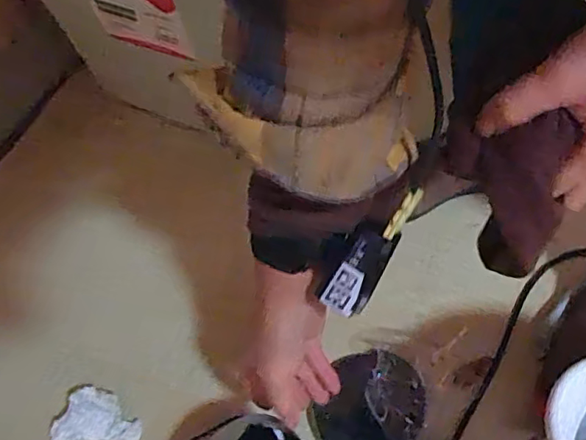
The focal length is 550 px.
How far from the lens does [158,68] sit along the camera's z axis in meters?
0.881

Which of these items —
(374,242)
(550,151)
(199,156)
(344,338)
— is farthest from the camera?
(199,156)

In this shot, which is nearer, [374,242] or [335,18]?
[335,18]

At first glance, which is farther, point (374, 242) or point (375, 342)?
point (375, 342)

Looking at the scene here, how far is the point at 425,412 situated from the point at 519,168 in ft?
1.050

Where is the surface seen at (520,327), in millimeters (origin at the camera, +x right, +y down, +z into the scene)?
(258, 121, 583)

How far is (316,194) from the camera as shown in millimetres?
311

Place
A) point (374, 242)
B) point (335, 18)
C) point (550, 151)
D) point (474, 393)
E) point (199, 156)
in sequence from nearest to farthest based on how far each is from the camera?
point (335, 18) < point (550, 151) < point (374, 242) < point (474, 393) < point (199, 156)

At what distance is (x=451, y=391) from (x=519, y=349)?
3.64 inches

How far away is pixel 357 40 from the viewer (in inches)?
10.65

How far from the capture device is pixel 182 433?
0.574 m

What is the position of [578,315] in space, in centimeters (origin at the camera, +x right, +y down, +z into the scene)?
(31.8, 10.5, 56.6)

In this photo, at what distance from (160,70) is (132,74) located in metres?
0.043

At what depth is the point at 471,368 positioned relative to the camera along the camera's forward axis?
56.6 cm

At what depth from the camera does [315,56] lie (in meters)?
0.274

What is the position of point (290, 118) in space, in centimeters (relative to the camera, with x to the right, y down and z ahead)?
(0.1, -5.1, 29.5)

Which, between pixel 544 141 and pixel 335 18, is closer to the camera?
pixel 335 18

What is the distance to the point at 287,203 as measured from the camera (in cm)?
39.0

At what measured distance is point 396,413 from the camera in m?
0.522

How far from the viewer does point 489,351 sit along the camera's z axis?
0.576 m

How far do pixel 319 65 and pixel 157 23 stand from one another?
441 millimetres

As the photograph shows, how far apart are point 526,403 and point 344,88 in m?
0.417

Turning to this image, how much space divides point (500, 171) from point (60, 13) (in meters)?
0.662
